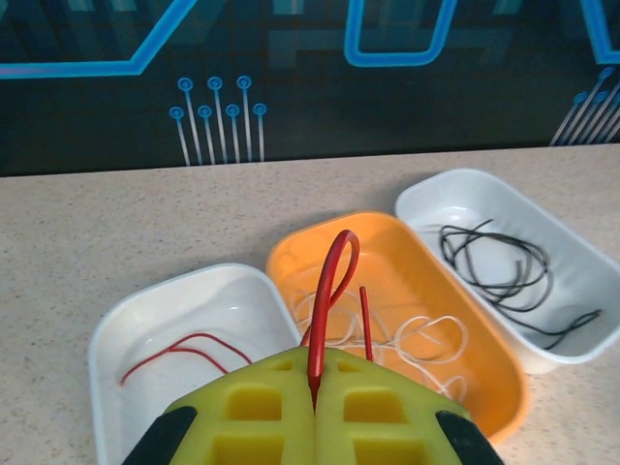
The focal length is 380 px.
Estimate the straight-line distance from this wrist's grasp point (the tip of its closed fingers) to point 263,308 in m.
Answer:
0.290

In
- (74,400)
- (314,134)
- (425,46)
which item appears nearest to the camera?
(74,400)

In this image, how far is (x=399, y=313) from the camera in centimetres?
41.0

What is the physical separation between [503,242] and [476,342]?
0.187 m

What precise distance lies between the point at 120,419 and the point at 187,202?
28.3 centimetres

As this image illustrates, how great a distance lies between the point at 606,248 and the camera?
1.623ft

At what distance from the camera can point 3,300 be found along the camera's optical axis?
39.9cm

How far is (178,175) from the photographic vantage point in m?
0.543

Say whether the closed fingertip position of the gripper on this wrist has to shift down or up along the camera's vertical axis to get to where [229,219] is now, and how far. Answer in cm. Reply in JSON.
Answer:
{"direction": "up", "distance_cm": 5.1}

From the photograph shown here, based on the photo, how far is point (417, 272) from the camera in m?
0.407

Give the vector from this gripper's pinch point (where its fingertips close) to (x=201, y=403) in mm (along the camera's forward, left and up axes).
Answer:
(-27, 20, 4)

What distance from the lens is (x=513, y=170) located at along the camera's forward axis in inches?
23.26

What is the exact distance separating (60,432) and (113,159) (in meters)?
0.355

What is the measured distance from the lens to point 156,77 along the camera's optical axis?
460 millimetres

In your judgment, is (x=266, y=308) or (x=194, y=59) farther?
(x=194, y=59)

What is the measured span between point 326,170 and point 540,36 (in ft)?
1.109

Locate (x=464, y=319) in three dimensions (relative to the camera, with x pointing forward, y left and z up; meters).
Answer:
(0.357, -0.147, -0.083)

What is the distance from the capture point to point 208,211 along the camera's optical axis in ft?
1.641

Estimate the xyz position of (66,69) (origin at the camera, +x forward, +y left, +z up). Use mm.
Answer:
(436, 285, 190)

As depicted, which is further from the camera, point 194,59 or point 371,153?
point 371,153

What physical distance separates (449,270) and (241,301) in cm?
21.2

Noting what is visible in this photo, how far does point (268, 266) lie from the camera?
14.38 inches

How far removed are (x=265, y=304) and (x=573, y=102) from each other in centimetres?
58.0

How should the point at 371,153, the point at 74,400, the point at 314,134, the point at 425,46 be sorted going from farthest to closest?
the point at 371,153 → the point at 314,134 → the point at 425,46 → the point at 74,400

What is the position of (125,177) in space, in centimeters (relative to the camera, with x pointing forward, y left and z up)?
(53.4, 26.3, 7.7)

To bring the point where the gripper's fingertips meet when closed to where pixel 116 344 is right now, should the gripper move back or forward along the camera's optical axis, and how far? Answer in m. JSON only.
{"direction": "forward", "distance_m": 0.239}

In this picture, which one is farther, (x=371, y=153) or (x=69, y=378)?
(x=371, y=153)
